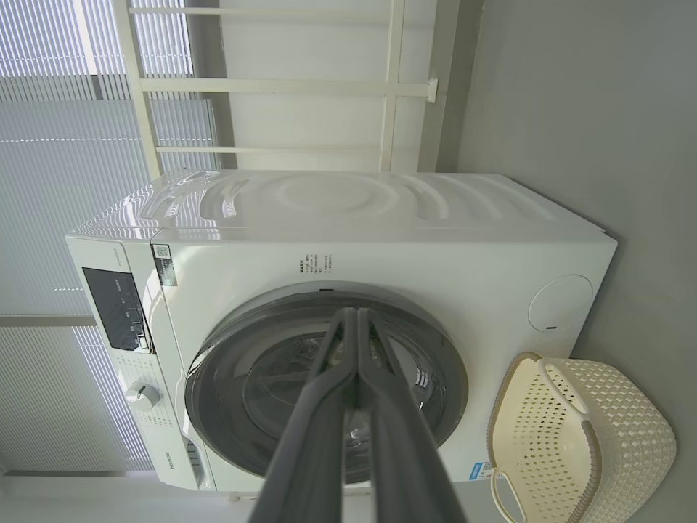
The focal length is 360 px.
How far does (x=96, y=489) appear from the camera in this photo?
5.900ft

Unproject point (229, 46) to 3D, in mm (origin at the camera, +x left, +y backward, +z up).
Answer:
(365, -1070, 659)

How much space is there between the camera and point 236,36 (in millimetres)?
1060

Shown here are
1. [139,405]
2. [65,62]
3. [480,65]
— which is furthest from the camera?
[65,62]

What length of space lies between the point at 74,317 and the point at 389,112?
5.068 feet

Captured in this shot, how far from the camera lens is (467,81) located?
3.494ft

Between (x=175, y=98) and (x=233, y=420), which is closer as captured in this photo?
(x=233, y=420)

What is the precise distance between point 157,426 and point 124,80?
1.17 meters

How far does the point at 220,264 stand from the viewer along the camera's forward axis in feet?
1.57

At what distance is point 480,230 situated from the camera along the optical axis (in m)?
0.51

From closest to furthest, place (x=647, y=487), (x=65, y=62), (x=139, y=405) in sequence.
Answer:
(x=647, y=487) < (x=139, y=405) < (x=65, y=62)

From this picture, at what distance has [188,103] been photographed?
3.698 ft

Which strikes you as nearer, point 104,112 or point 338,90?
point 338,90

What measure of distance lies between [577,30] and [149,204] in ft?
2.57

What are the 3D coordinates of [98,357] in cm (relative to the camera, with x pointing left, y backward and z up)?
(113.1, -157.7, -43.6)

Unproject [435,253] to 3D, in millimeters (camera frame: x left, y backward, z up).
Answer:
(-118, -482, 11)

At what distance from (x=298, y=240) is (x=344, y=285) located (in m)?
0.09

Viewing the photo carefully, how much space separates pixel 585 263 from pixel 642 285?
0.262 feet

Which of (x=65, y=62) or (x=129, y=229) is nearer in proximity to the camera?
(x=129, y=229)

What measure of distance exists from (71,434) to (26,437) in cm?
25.5

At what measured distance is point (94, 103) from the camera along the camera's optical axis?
122.7 cm

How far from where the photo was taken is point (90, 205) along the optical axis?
1.35 m

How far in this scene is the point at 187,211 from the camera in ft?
1.82
